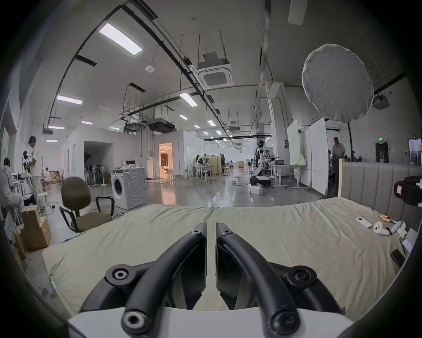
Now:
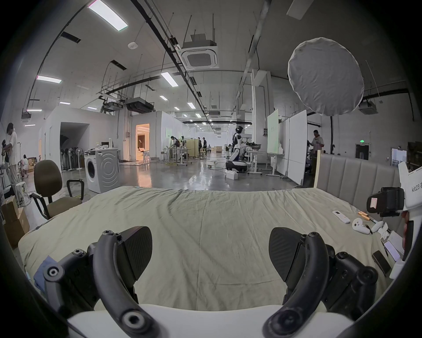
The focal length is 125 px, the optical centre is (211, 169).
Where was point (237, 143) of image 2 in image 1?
[259, 158]
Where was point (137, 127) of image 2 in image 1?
[160, 146]
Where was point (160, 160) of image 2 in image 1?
[184, 177]
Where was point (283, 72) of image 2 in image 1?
[296, 81]
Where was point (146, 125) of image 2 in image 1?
[169, 144]
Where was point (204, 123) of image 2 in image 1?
[224, 139]
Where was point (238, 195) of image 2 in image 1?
[267, 211]
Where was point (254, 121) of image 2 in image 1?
[274, 133]
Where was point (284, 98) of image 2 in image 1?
[300, 107]
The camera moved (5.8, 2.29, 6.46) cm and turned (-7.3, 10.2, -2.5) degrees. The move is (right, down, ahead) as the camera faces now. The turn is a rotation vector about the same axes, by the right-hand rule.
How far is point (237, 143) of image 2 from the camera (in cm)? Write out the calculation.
Match in image 1: (259, 158)
Lens distortion: small
Without the rotation = (259, 158) rotated by (7.3, -10.2, 2.5) degrees = (236, 144)
Shift in x = 236 - 237 = -1 px, too small to triangulate
Depth: about 395.3 cm
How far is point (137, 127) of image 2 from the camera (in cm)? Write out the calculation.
Match in image 1: (160, 146)
Lens distortion: too large to triangulate
Depth: about 662.9 cm
